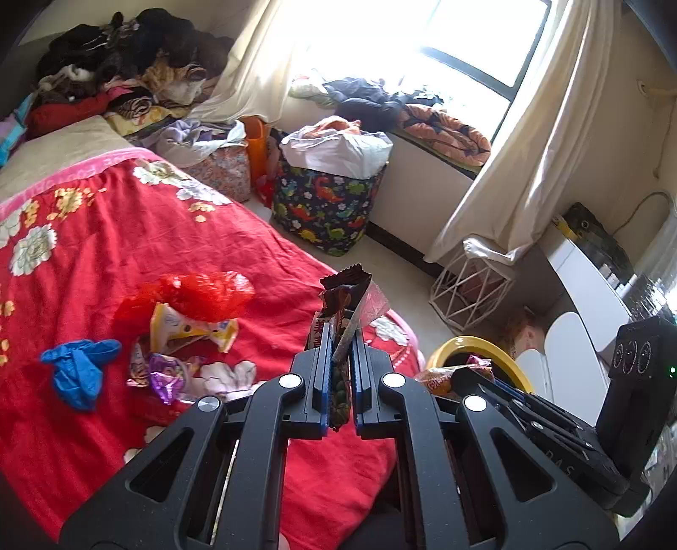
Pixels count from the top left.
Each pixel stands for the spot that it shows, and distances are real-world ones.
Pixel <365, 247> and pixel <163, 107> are 1.523 m apart.
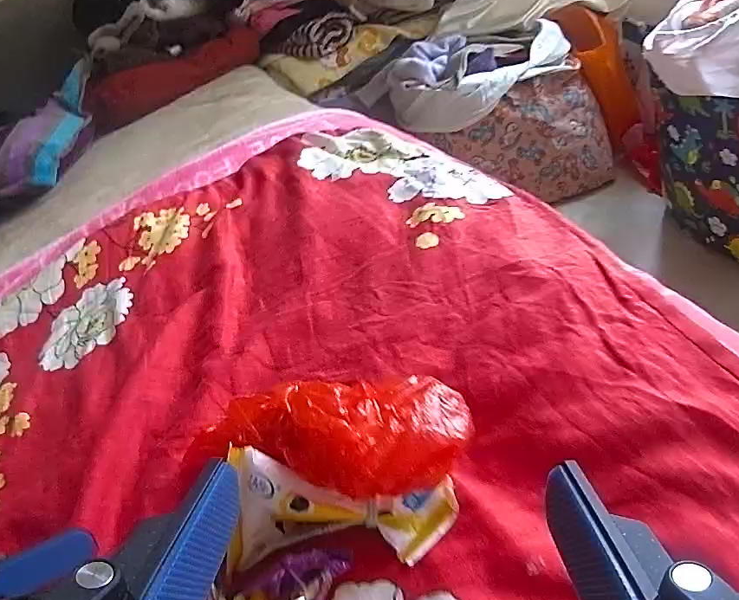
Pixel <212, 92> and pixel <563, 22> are 0.948 m apart.
